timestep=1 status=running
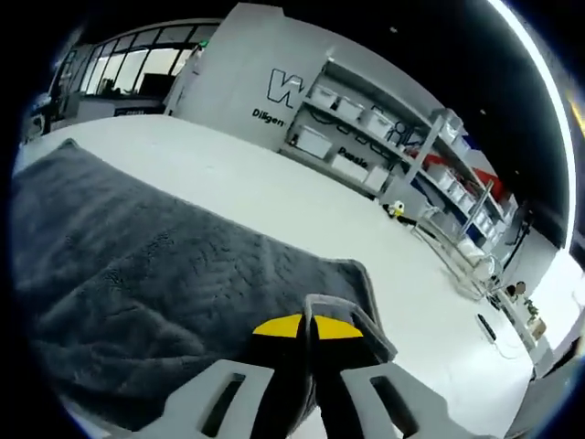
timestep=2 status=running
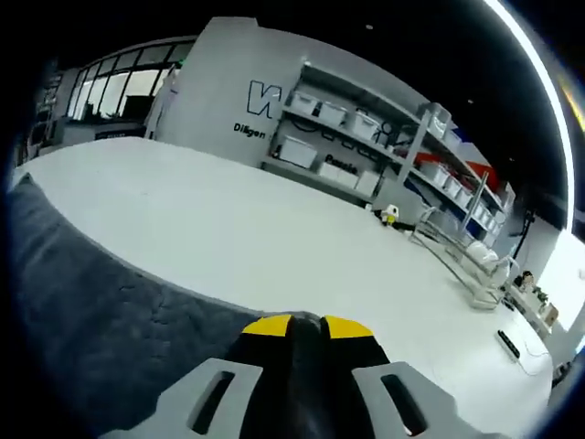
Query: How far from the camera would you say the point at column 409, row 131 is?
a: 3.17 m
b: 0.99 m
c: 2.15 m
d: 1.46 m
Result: c
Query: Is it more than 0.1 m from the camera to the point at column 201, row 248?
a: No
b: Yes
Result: b
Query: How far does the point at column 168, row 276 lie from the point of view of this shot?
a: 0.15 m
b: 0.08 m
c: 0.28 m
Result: a
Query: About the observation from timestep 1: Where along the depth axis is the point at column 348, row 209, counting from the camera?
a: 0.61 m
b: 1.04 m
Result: a
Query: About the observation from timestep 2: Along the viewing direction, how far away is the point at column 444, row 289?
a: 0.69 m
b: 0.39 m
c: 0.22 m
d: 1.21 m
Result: b
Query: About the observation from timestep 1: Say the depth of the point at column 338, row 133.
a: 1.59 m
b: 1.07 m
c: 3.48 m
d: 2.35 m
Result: d
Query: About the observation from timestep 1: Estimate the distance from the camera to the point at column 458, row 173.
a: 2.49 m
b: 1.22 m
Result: a
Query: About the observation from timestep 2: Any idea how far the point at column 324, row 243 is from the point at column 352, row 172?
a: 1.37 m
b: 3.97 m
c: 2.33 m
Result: c
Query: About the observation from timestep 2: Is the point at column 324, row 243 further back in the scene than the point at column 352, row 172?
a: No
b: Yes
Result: a
